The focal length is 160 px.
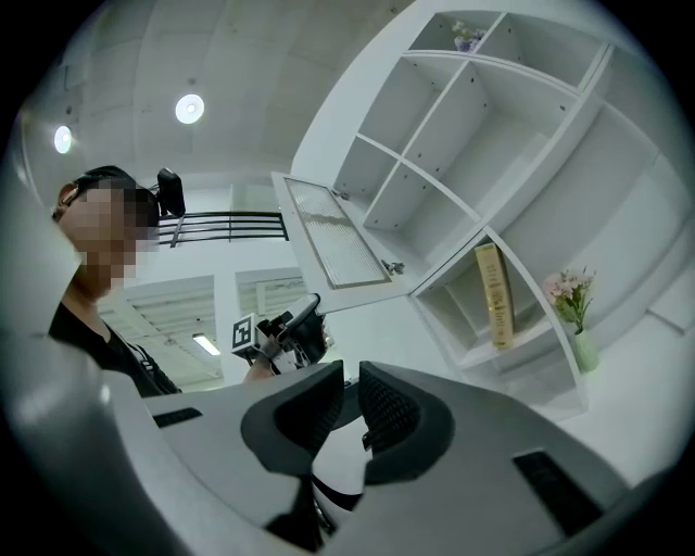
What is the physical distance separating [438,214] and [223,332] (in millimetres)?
1724

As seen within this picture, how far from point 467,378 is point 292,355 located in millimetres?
469

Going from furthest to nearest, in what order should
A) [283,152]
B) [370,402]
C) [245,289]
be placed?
[283,152] > [245,289] > [370,402]

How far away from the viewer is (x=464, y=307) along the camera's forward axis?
1.825 ft

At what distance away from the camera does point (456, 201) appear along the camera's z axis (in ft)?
1.115

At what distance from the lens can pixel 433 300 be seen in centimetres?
51.3

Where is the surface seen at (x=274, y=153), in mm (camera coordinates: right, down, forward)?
(-1841, -3064, 3213)

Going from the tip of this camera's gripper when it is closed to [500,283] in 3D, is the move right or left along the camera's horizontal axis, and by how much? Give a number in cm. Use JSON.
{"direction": "right", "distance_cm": 32.2}

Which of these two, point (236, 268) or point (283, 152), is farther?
point (283, 152)

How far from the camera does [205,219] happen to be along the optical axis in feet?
6.574

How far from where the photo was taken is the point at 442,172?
1.753ft

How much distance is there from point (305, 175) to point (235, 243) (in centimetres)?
119.3

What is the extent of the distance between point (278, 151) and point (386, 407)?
4827mm

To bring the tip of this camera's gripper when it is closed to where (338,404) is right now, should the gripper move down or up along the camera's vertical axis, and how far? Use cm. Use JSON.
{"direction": "down", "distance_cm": 3.2}

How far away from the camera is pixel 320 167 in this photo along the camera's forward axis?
1440mm

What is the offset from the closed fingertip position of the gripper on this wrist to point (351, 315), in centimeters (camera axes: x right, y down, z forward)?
(2.0, 23.1, 114.7)

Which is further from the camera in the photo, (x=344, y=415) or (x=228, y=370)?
(x=228, y=370)

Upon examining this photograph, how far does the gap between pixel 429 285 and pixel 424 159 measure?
43.2cm

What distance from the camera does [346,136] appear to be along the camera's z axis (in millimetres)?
1062

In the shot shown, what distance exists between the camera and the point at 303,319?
0.294 m

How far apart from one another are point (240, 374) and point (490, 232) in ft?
5.409

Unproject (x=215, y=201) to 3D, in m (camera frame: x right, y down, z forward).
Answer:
(-2.788, -1.616, 2.655)

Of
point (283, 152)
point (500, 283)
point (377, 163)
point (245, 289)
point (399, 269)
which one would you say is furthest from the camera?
point (283, 152)

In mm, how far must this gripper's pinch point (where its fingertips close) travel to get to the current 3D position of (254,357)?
269

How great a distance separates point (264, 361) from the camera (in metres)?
0.256

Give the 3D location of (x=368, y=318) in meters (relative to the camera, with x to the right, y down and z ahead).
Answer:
(0.129, 0.269, 1.085)

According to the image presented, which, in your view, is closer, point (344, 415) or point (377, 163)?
point (344, 415)
